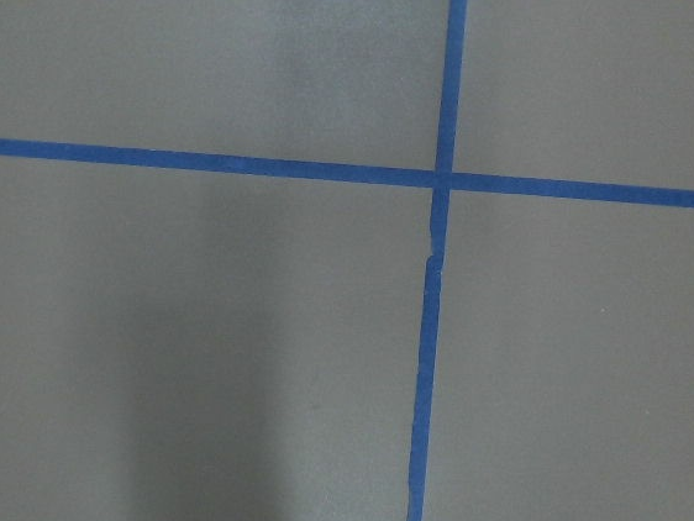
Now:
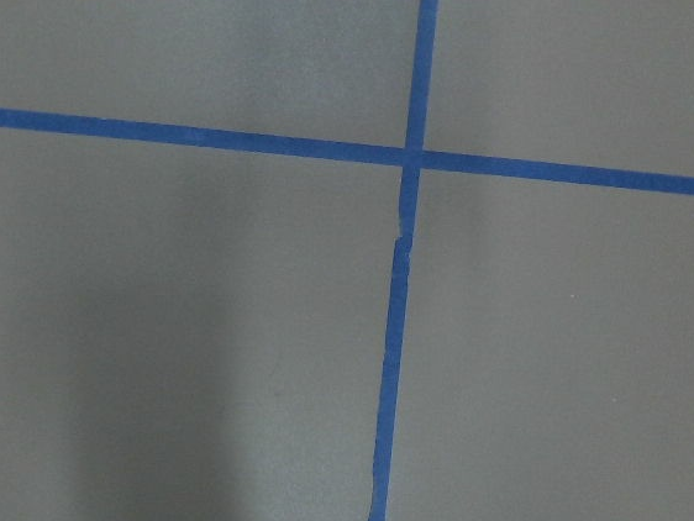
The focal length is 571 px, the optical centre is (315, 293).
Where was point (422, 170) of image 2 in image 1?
[452, 191]
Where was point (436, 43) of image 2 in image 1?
[463, 71]
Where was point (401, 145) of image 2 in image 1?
[432, 168]
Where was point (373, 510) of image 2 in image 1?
[409, 520]
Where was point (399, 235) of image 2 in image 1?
[431, 253]
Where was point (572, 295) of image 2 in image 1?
[601, 309]
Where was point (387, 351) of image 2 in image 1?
[420, 365]
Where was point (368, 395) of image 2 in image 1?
[403, 408]
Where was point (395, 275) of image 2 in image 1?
[427, 292]
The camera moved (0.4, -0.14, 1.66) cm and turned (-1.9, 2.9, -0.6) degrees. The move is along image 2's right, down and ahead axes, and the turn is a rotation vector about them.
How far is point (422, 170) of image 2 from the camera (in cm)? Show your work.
In image 1: (452, 191)
Lens distortion: small
Corrected for the turn = (452, 191) rotated by (1.9, -2.9, 0.6) degrees = (424, 174)
Shift in y = 174 - 170 = 4 px, too small to triangulate
Estimated depth ≈ 32.0 cm
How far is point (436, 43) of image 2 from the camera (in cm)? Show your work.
In image 1: (463, 71)
Lens distortion: small
Corrected for the turn = (463, 71) rotated by (1.9, -2.9, 0.6) degrees = (437, 53)
Shift in y = 53 - 43 = 10 px
Pixels from centre = 53 - 293 = -240 px
Depth = (focal length × move down - pixels from centre × move ahead) / shift = (571 × (-0.14) - (-240) × 1.66) / 10 = (-79.94 - (-398.4)) / 10 = 318.46 / 10 = 31.8 cm
